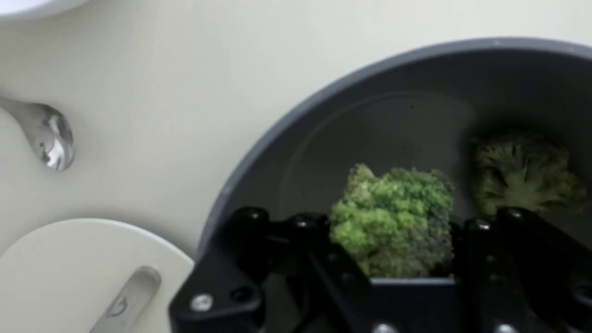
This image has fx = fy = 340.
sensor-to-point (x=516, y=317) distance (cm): 7.3
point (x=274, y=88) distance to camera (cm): 22.0
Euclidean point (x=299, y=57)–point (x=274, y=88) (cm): 2.5
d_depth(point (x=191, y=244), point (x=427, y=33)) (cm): 4.6
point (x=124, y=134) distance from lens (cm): 23.4
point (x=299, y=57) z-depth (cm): 21.4
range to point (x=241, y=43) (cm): 21.4
